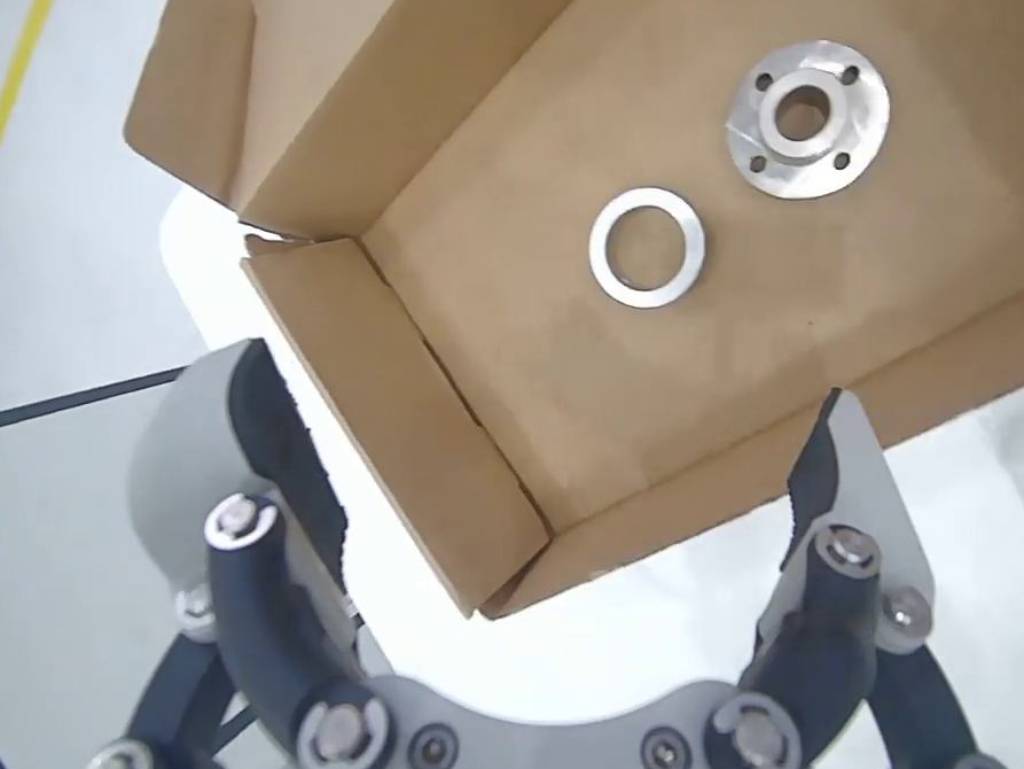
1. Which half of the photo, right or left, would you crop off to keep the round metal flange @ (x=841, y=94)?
Left
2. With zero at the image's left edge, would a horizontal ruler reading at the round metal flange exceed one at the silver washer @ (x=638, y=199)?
Yes
